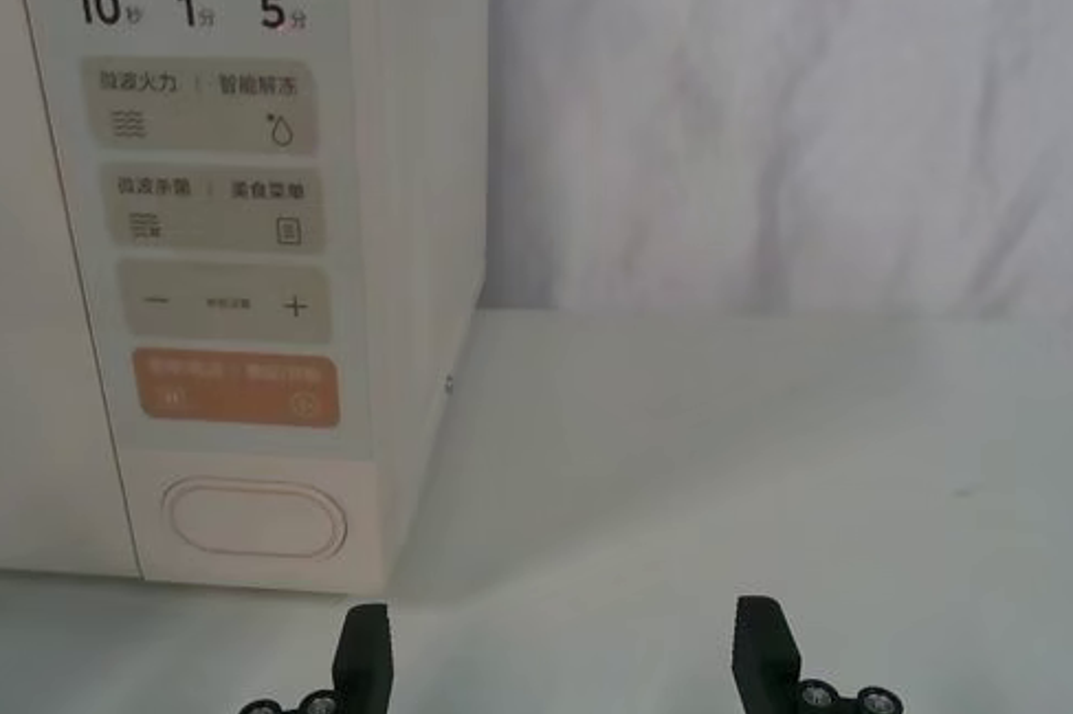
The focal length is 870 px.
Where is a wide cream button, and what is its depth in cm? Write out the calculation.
Pixel: (253, 519)
Edges: (165, 514), (345, 521)
Size in the image = sqrt((345 - 165)^2 + (521 - 514)^2) = 180 px
Physical size ≈ 5.7 cm
Depth = focal length * physical size / size in the image = 870 * 5.7 / 180 = 27.6 cm
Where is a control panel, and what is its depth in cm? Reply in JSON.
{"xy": [218, 203], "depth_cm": 22.3}
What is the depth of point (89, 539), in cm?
27.5
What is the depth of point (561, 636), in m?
0.284
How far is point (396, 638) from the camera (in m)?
0.279
